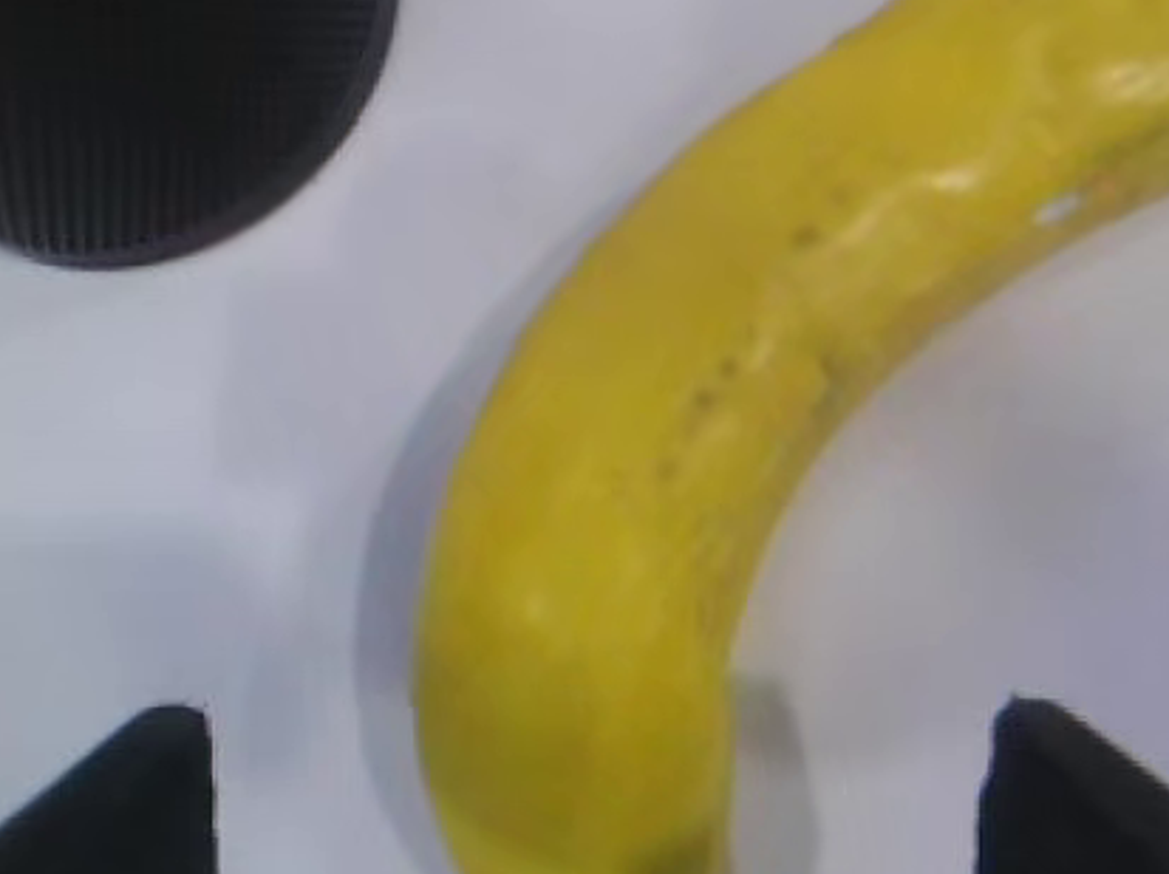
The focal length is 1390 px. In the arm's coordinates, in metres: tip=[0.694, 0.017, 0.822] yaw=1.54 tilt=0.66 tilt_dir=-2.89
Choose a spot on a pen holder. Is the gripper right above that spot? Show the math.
Pen holder: at (86, 21)
Going straight down, the gripper lands at: (624, 804)
Offset right in the image ≈ -0.053 m
Offset up in the image ≈ 0.079 m
Image right, in the arm's axes = (cos(yaw), sin(yaw)) = (cos(1.54), sin(1.54)) = (0.031, 1.000)
Image up, in the arm's axes = (-sin(yaw), cos(yaw)) = (-1.000, 0.031)
Move = offset right × image right + offset up × image up = -0.053 × (0.031, 1.000) + 0.079 × (-1.000, 0.031) = (-0.081, -0.051) m
Goal = tip + move = (0.694, 0.017) + (-0.081, -0.051) = (0.613, -0.034) m
Length of the move = √((-0.081)² + (-0.051)²) = 0.096 m
Lined up (within 0.02 m)? 0.096 ≥ 0.02, so no
